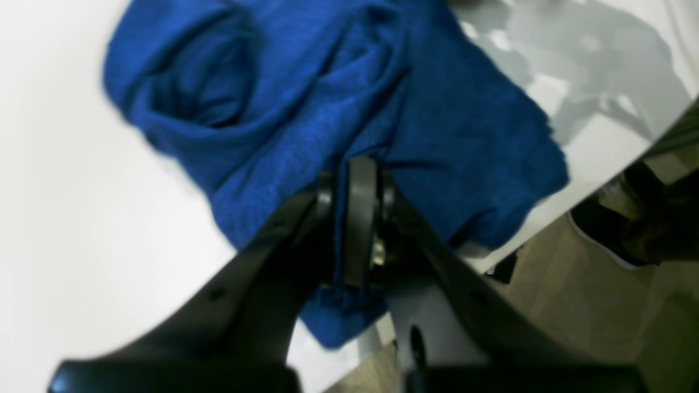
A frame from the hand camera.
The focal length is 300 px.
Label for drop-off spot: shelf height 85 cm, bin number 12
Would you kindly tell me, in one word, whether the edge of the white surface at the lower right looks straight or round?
Straight

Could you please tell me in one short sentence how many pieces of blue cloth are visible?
There is one piece of blue cloth.

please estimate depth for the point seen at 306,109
137 millimeters

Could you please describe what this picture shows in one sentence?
A dark gripper reaches over a crumpled blue cloth lying on a white surface, with a brownish floor visible at the lower right.

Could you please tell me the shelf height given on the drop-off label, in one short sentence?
The shelf height is 85 cm.

